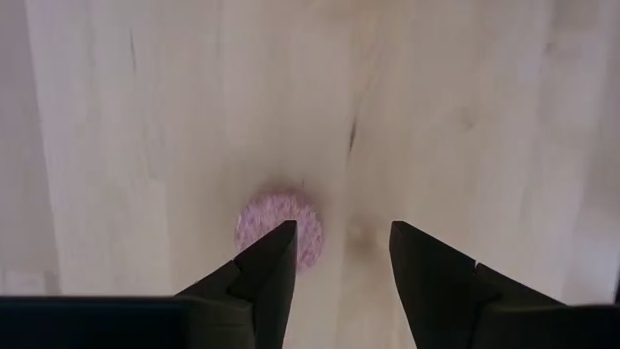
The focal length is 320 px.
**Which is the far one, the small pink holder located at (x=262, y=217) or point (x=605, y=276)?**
point (x=605, y=276)

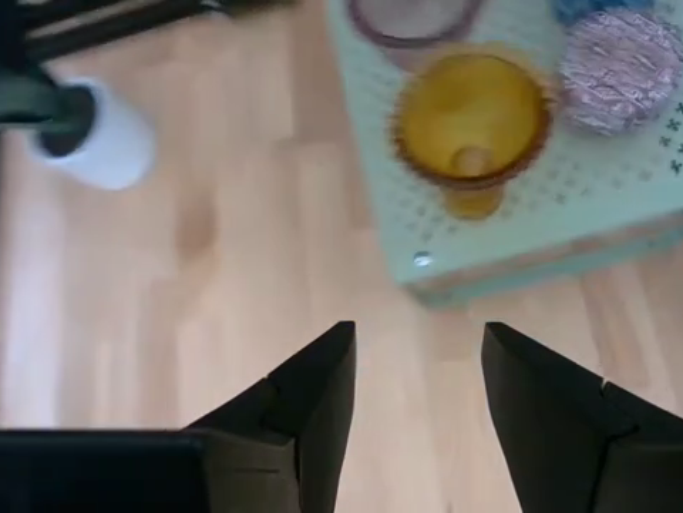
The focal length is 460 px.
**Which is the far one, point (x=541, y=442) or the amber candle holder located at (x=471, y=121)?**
amber candle holder located at (x=471, y=121)

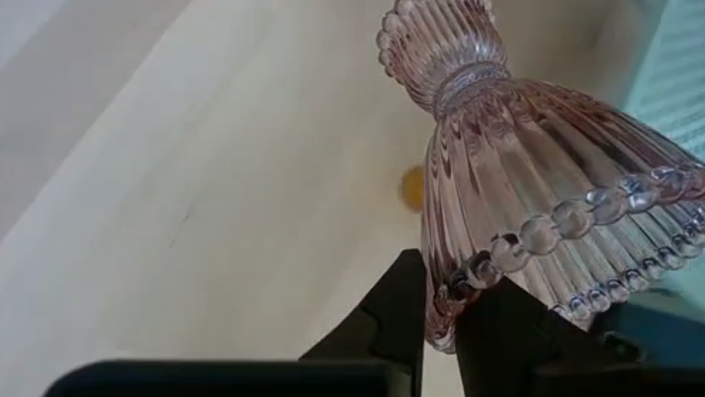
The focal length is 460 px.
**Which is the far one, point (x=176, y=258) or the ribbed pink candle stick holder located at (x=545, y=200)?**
point (x=176, y=258)

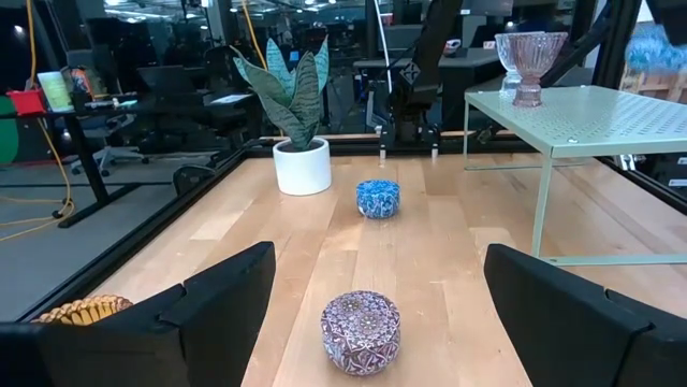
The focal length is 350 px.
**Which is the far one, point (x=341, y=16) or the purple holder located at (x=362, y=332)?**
point (x=341, y=16)

